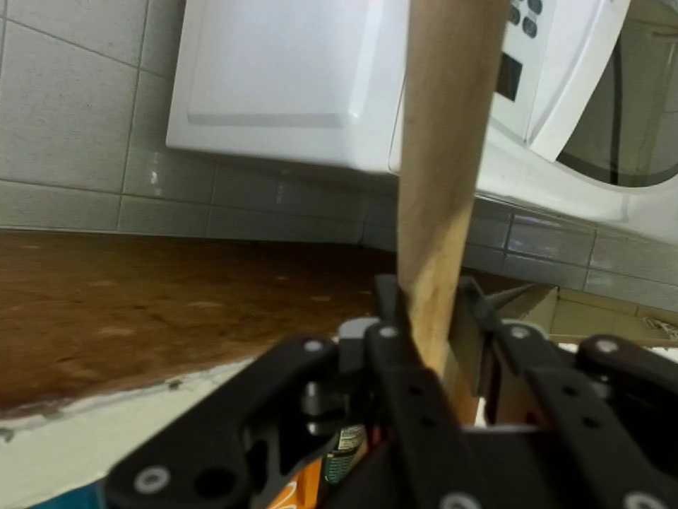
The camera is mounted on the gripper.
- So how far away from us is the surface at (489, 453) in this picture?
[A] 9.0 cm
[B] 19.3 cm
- A
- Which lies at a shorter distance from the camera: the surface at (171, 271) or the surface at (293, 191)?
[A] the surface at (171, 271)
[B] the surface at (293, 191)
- A
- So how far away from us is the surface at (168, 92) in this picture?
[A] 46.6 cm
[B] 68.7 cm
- A
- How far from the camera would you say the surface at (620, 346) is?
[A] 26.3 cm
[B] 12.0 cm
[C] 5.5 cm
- B
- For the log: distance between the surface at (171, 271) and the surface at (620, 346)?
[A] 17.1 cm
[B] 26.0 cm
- B
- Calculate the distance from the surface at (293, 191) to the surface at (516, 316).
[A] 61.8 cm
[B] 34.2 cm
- B
